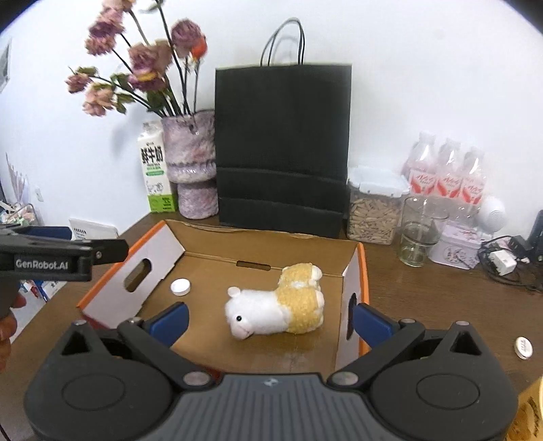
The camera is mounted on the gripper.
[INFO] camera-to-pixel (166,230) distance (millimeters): 417
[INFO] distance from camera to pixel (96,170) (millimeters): 751
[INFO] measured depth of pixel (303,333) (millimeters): 307
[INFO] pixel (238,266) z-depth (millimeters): 422
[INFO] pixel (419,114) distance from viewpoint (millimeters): 400
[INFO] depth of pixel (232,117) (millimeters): 423
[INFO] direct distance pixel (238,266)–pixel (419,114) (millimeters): 470
